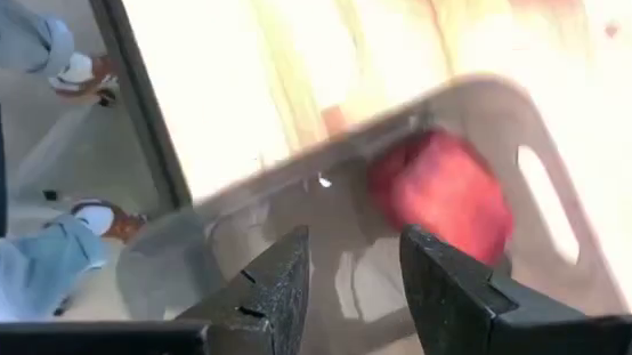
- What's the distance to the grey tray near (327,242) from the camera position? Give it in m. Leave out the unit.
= 0.24
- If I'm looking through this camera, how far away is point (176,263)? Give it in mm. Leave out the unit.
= 246
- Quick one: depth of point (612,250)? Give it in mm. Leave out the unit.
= 226
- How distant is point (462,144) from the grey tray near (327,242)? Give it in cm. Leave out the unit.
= 10
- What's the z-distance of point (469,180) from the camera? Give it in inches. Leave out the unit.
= 8
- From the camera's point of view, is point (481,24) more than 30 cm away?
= no
